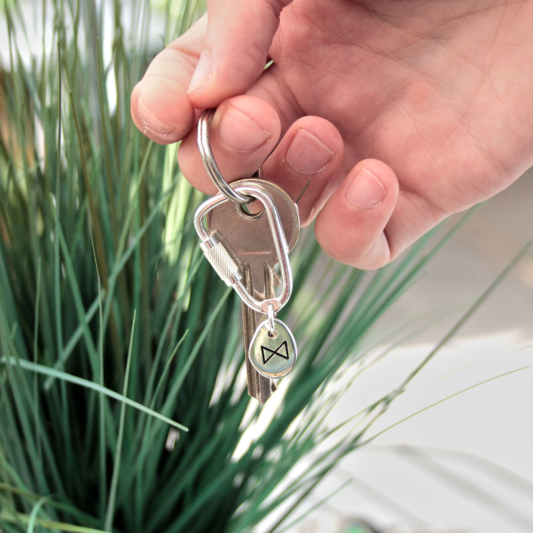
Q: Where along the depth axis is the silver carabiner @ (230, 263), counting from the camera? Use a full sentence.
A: The silver carabiner @ (230, 263) appears at a camera distance of 17.9 centimeters.
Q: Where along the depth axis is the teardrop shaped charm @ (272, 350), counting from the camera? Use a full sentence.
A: The teardrop shaped charm @ (272, 350) appears at a camera distance of 18.1 centimeters.
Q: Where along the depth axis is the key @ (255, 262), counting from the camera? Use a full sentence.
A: The key @ (255, 262) appears at a camera distance of 19.3 centimeters.
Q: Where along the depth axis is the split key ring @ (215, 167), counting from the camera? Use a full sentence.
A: The split key ring @ (215, 167) appears at a camera distance of 17.5 centimeters.
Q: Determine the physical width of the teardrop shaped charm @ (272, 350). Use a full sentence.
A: A gripper closing on the teardrop shaped charm @ (272, 350) needs an opening of about 1.2 centimeters.
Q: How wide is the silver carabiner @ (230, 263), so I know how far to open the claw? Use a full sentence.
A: A grasp on the silver carabiner @ (230, 263) requires a jaw opening of about 1.9 centimeters.
